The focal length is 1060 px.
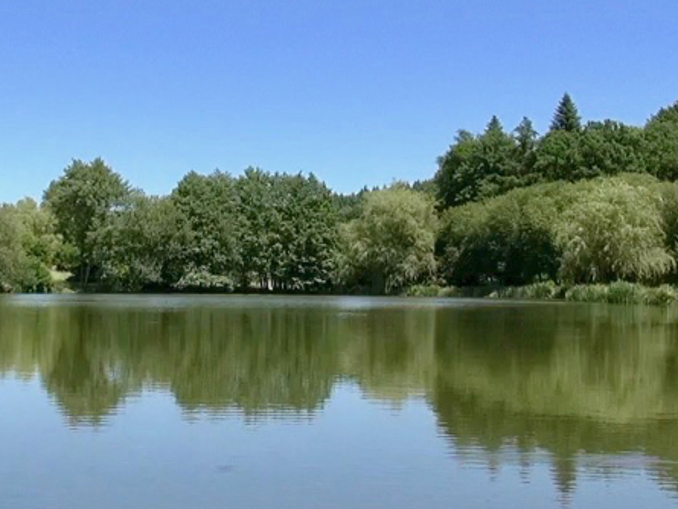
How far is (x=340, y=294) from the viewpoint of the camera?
7487 centimetres

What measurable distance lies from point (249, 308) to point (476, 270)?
30432mm

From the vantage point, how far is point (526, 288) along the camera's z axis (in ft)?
203

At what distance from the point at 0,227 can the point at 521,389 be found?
5861 centimetres

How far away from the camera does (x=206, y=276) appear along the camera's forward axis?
7911 centimetres

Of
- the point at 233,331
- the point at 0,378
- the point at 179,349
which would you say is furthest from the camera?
the point at 233,331

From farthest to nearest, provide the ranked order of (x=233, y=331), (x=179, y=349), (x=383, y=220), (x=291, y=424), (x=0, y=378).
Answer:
(x=383, y=220) > (x=233, y=331) > (x=179, y=349) > (x=0, y=378) > (x=291, y=424)

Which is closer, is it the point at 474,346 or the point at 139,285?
the point at 474,346

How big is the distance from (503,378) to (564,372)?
1.53 metres

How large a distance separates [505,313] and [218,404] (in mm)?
27253

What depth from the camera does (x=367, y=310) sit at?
143 feet

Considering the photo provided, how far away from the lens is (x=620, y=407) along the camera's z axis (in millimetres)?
12726

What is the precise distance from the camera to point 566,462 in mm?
9164

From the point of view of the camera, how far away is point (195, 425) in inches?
443

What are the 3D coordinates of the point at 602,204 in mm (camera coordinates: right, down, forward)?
(13360, -2505, 53452)

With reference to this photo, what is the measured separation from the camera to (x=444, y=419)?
11.7m

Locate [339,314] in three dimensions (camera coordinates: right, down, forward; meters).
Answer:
(0.01, 2.19, 38.53)

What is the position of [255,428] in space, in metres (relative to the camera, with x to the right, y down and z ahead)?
(-0.88, 1.83, 11.10)

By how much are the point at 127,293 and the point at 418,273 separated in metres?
20.7

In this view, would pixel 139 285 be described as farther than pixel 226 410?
Yes

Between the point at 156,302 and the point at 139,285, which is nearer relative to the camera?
the point at 156,302

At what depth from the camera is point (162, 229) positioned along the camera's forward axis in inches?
3044

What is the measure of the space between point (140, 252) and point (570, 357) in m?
61.6
